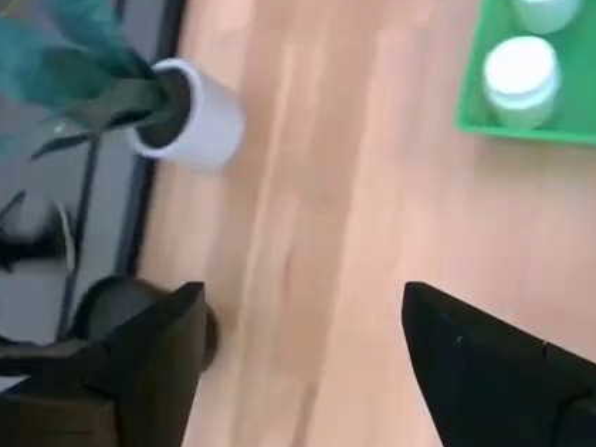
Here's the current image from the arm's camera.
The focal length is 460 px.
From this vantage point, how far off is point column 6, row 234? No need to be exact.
217 centimetres or so.
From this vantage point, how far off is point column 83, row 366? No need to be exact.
6 centimetres or so.
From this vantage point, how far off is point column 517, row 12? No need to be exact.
34 centimetres or so.
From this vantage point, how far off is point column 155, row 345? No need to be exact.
7 centimetres or so.
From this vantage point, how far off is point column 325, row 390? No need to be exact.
39 centimetres or so.
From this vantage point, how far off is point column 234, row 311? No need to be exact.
44 centimetres or so.
